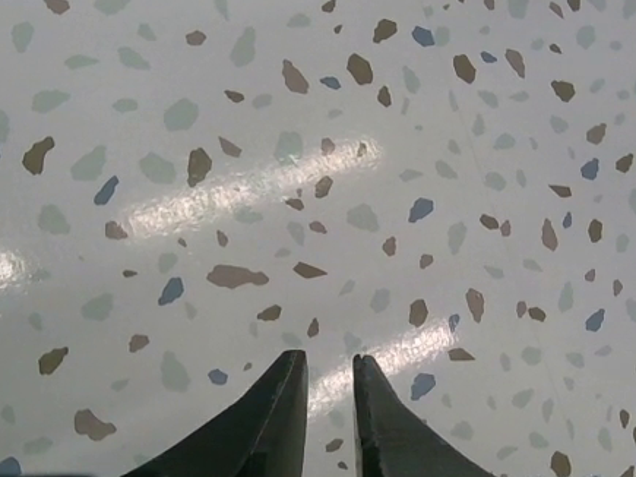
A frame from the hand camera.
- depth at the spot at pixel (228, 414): 9.9 cm
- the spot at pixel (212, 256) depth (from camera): 29.7 cm
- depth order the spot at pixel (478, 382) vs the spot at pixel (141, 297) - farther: The spot at pixel (478, 382)
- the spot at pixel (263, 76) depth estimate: 31.6 cm
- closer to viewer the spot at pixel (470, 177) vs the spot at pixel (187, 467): The spot at pixel (187, 467)
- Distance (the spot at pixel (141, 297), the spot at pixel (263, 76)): 13.4 cm
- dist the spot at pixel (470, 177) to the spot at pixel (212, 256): 16.3 cm
